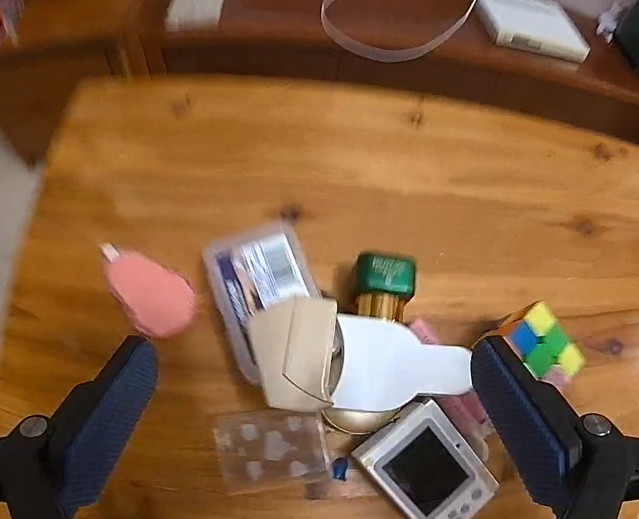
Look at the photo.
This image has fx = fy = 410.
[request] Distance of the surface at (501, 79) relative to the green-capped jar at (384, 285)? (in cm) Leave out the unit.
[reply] 88.7
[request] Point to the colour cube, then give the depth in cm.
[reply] (544, 341), 21.7 cm
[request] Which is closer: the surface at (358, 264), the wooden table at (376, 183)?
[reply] surface at (358, 264)
